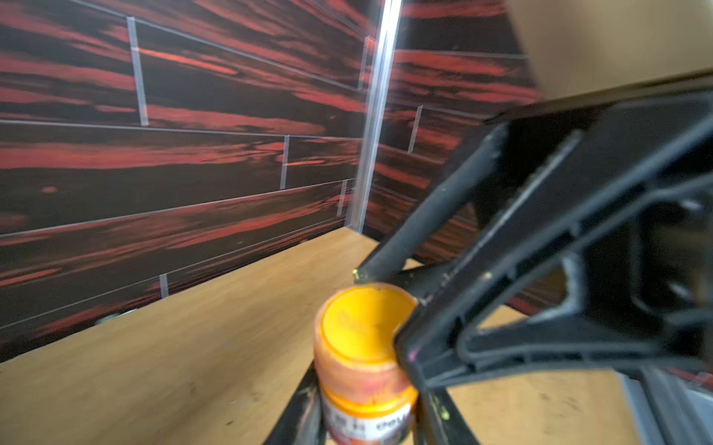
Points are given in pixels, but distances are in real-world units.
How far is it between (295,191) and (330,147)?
0.14 meters

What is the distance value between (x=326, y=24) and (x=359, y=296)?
558 millimetres

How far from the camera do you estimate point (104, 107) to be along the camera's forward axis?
282 mm

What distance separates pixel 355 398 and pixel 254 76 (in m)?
0.47

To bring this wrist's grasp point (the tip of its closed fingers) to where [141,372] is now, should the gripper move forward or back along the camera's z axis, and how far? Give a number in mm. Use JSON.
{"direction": "forward", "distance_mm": 212}

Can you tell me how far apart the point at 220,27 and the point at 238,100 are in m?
0.09

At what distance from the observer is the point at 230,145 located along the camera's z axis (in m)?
0.41

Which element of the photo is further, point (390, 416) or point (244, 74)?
point (244, 74)

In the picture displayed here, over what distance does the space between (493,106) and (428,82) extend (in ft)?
0.54

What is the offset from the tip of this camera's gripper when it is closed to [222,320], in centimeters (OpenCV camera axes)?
(-22.8, 9.1, 30.1)

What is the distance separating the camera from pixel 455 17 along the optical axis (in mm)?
544

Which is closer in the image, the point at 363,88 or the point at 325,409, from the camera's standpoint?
the point at 325,409

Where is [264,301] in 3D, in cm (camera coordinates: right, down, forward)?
(-18.0, 12.9, 44.8)

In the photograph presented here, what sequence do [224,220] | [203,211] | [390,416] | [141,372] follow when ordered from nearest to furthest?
[390,416], [141,372], [203,211], [224,220]

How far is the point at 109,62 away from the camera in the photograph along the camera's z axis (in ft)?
0.89

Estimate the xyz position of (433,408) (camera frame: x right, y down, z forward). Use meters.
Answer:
(0.018, 0.046, 0.066)

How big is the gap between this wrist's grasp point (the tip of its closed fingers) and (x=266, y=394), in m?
0.29

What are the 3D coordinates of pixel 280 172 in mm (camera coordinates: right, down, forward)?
(-176, -102, 519)

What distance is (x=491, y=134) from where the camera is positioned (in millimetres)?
91

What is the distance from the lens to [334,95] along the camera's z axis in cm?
56.1

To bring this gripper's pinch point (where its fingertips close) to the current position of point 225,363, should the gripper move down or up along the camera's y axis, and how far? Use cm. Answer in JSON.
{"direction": "down", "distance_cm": 12.5}

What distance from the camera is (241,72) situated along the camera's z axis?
386 mm

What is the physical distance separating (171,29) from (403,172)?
0.52 meters

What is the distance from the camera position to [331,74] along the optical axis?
1.754 ft

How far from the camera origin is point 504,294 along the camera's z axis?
0.07 m

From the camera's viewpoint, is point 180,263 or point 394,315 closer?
point 394,315

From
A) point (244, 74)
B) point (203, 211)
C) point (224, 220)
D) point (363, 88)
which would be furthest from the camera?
point (363, 88)
